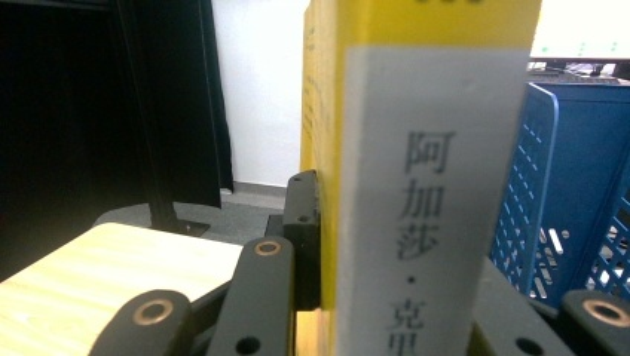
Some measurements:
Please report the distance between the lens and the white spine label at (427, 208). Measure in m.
0.04 m

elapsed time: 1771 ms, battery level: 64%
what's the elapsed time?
1771 ms

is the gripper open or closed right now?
looks partly open, around the yellow object

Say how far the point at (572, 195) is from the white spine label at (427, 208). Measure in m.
0.34 m

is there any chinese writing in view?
yes, there is

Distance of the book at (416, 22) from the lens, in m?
0.03 m

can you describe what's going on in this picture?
a yellow object with a pale panel of chinese characters is right in front of the camera, with dark gripper parts around it. behind it there's a light wooden surface, a white wall, something black on the left and a blue perforated structure on the right.

